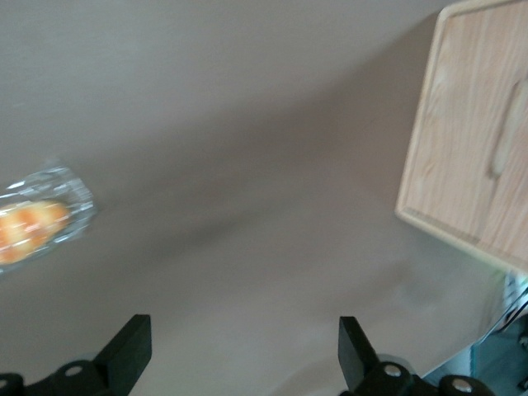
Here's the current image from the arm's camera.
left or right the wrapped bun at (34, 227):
Left.
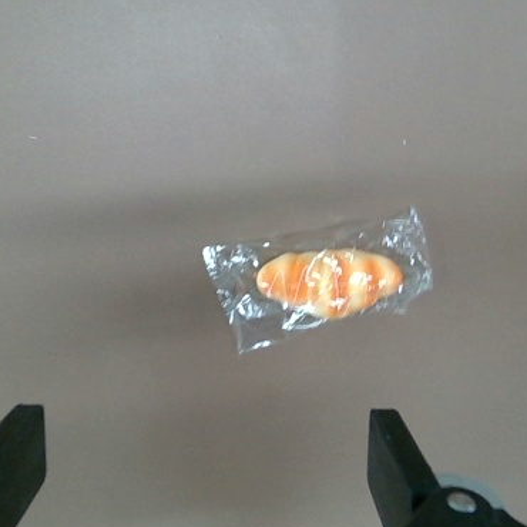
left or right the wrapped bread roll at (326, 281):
Right.
